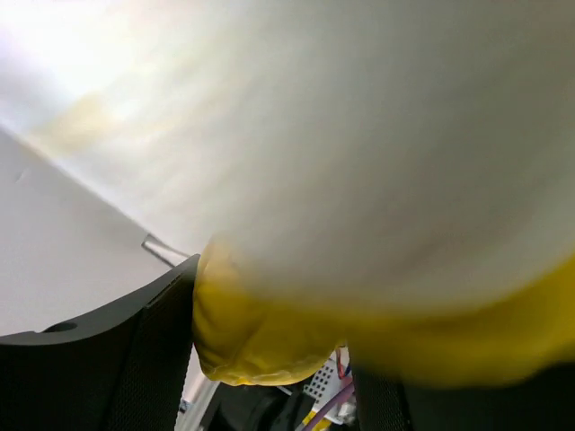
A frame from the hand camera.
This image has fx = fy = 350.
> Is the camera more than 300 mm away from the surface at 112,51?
no
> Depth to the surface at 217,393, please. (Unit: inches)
14.2 in
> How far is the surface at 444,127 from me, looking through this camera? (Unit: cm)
8.7 cm
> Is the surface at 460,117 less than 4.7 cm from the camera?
no
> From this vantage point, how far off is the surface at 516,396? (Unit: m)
0.042 m
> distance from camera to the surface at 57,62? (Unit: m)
0.172 m
